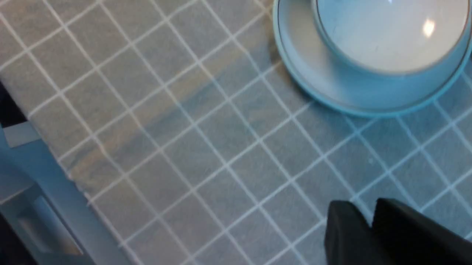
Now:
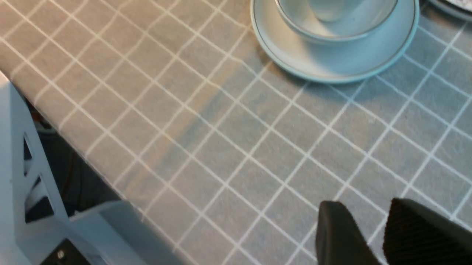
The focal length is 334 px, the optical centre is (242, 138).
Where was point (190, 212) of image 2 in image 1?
[145, 212]
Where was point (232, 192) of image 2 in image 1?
[198, 200]
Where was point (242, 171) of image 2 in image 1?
[214, 182]
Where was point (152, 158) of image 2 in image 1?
[111, 141]
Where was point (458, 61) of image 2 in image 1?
out of view
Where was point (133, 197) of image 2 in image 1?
[81, 179]
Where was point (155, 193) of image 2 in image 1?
[108, 183]
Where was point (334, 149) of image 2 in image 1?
[322, 183]
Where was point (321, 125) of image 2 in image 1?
[316, 151]
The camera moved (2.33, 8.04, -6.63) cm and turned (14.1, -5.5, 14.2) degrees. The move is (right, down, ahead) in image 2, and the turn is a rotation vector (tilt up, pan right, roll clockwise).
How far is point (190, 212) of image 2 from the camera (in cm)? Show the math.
Match in image 1: (145, 212)
Lens distortion: small
Corrected for the turn = (145, 212) rotated by (-14.1, 5.5, -14.2) degrees = (204, 322)
Parallax in y = 322 - 212 = 110 px
Pixels from centre = 322 - 138 = 184 px
Depth = (focal length × move down - pixels from centre × move ahead) / parallax = (334 × 8.04 - 184 × (-6.63)) / 110 = (2685.36 - (-1219.92)) / 110 = 3905.28 / 110 = 35.5 cm
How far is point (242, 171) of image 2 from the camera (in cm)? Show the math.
Match in image 1: (214, 182)
Lens distortion: small
Corrected for the turn = (214, 182) rotated by (-14.1, 5.5, -14.2) degrees = (268, 271)
Parallax in y = 271 - 171 = 100 px
Pixels from centre = 271 - 138 = 133 px
Depth = (focal length × move down - pixels from centre × move ahead) / parallax = (334 × 8.04 - 133 × (-6.63)) / 100 = (2685.36 - (-881.79)) / 100 = 3567.15 / 100 = 35.7 cm
